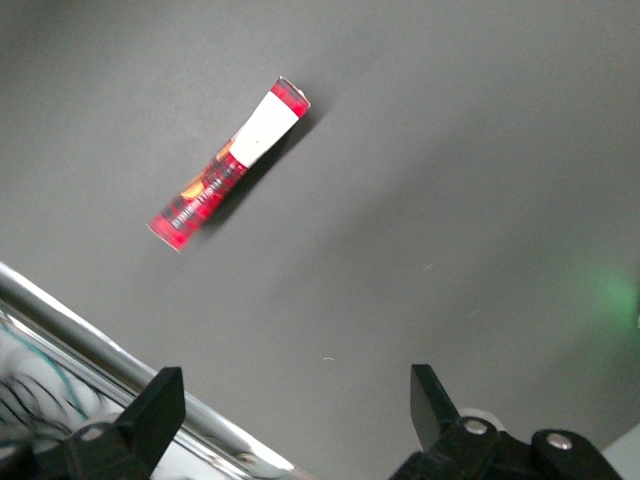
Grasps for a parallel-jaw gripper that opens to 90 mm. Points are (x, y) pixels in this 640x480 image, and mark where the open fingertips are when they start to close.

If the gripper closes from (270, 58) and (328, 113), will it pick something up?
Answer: No

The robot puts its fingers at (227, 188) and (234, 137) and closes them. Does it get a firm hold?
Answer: No

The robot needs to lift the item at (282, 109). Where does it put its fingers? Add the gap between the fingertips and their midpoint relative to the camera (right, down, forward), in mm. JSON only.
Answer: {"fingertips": [[211, 145], [250, 181]], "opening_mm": 55, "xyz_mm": [-99, -88, 420]}

